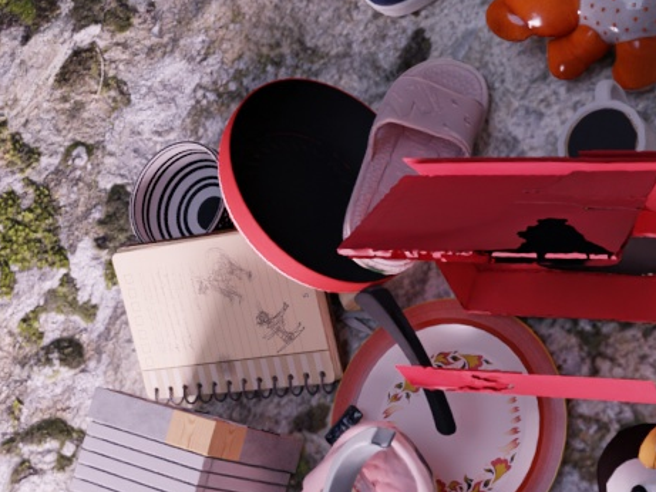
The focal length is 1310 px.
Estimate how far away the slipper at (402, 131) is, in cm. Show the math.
Opposite edges: (453, 59), (370, 270)
True span across the view: about 20.1 cm
Span in the image = sqrt((453 - 370)^2 + (270 - 59)^2) = 227 px
Distance from the camera = focal length * true span / span in the image = 1310 * 20.1 / 227 = 116.0 cm
